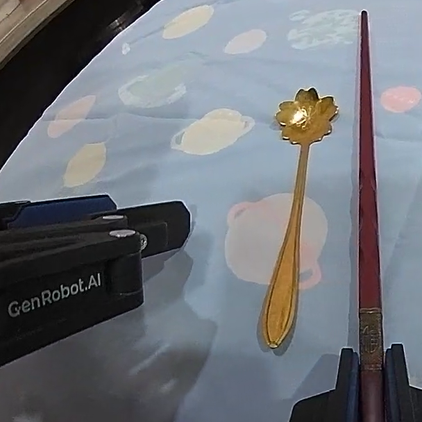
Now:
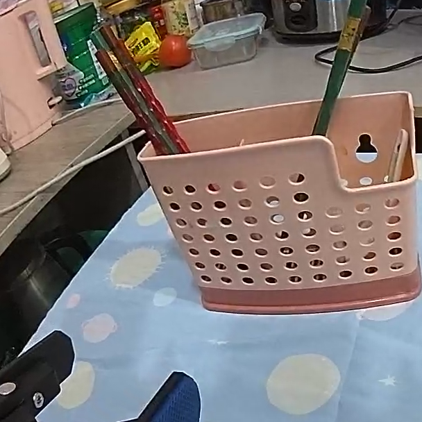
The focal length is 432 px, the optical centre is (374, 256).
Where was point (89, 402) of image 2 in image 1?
[205, 25]
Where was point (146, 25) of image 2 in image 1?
out of view
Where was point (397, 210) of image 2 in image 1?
out of view
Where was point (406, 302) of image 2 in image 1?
out of view
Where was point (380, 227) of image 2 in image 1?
out of view
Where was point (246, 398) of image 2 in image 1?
out of view
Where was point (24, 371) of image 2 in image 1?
on the gripper
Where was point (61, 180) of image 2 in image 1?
out of view
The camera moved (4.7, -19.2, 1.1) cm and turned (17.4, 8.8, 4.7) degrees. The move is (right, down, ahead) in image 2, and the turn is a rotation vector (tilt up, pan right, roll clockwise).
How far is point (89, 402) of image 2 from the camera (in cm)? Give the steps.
In image 1: (205, 25)
Lens distortion: too large to triangulate
Depth ≈ 27.7 cm
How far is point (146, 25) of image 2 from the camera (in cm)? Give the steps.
In image 1: out of view, so can't triangulate
Depth ≈ 80.4 cm
